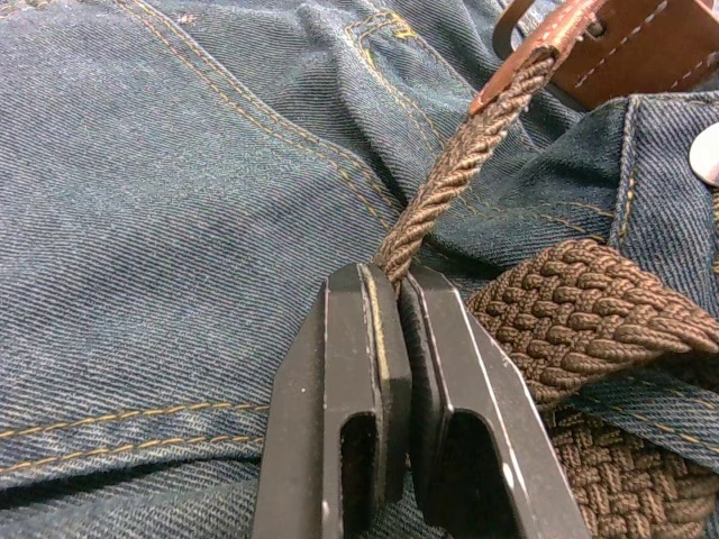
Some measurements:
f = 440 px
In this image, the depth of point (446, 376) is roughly 6.0 cm.
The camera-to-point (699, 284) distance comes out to 8.4 cm.
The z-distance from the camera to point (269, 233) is 10.2 cm.
